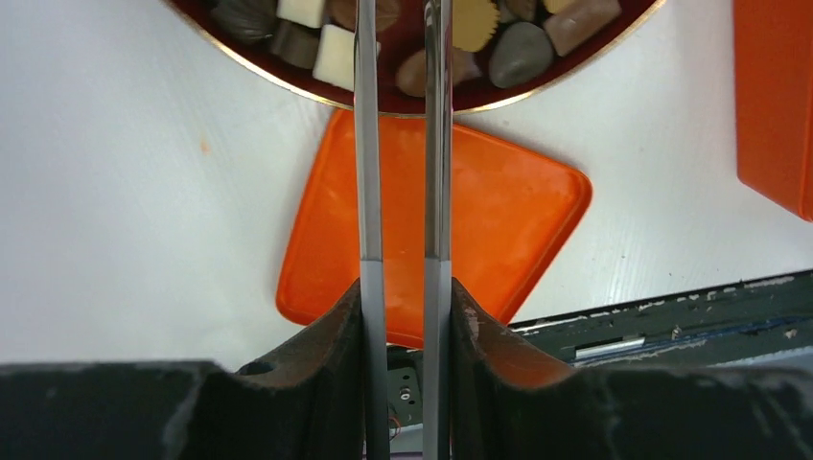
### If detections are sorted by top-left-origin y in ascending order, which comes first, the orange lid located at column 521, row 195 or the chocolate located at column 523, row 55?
the chocolate

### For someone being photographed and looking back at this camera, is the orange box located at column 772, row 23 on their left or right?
left

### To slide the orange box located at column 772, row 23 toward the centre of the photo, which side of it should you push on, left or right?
right

